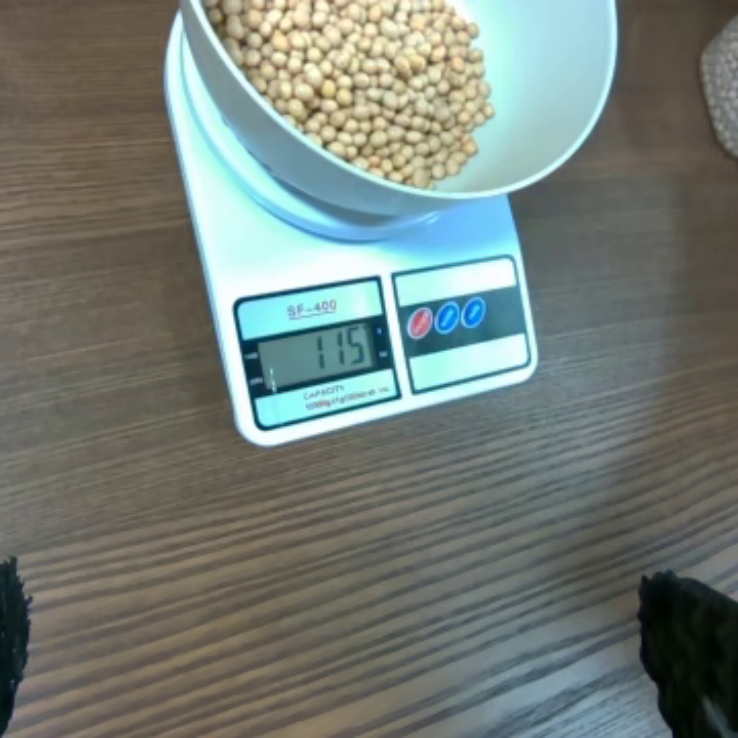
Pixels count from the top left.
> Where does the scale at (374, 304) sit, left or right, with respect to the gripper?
Right.
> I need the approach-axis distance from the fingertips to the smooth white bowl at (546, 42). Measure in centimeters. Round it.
24cm.
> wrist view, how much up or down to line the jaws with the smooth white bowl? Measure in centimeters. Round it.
7cm up.
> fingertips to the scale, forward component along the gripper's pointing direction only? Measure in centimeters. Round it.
21cm.
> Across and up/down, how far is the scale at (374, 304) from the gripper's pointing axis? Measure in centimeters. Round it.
1cm right, then 3cm down.
